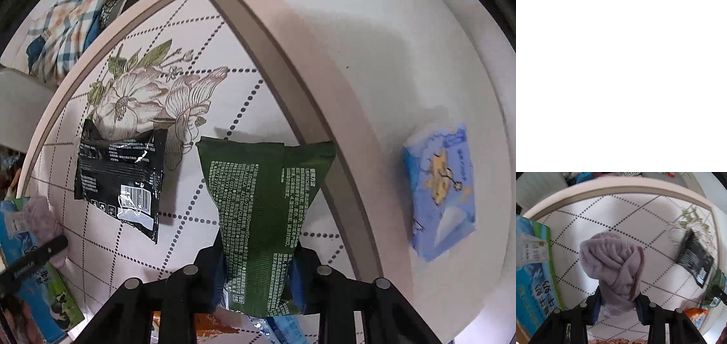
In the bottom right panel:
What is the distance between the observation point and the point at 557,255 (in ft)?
0.395

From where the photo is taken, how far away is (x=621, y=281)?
0.080m

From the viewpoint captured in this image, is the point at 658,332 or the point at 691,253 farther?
the point at 691,253

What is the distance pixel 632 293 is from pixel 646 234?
0.289 ft

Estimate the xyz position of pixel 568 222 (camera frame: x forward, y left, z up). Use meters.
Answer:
(0.119, 0.082, 0.057)

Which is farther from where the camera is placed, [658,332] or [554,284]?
[554,284]

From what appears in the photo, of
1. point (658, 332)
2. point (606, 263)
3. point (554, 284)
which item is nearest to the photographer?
point (658, 332)

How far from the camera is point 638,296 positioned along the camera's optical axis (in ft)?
0.285

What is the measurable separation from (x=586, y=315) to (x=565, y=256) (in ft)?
0.328

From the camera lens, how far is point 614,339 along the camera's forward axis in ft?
0.459

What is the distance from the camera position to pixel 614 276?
80 millimetres

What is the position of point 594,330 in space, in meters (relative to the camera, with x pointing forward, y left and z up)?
(0.135, 0.053, -0.144)

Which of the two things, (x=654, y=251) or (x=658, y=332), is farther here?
(x=654, y=251)

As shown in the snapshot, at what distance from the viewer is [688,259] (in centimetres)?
12.4

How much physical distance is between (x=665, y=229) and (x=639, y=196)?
70 millimetres

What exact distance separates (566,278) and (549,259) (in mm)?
43

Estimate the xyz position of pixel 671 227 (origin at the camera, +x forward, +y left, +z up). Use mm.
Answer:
(133, -86, 53)

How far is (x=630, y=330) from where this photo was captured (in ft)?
0.461

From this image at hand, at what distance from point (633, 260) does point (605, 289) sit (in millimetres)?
38

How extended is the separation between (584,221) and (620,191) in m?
0.077

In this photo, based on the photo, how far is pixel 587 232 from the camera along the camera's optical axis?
0.123 metres

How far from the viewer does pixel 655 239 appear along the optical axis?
0.433 feet

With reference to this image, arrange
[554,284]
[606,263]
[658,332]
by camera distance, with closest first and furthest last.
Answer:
[658,332]
[606,263]
[554,284]
